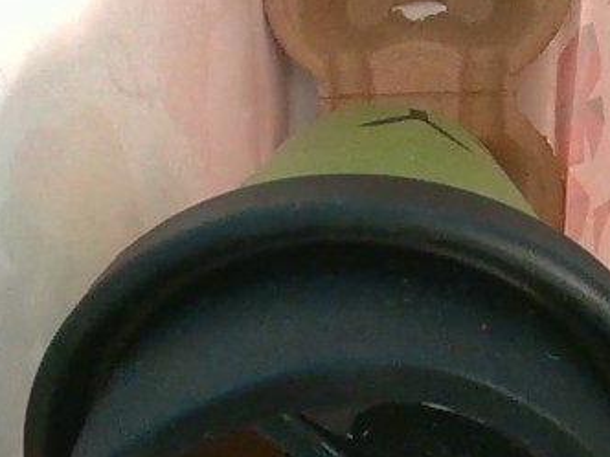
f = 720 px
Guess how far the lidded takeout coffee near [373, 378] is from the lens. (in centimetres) 6.3
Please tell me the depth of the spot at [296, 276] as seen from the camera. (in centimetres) 7.7
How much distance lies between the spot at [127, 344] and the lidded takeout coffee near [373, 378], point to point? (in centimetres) 3.4
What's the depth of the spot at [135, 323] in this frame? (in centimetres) 8.4
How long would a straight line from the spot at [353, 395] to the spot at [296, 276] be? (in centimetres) 1.7
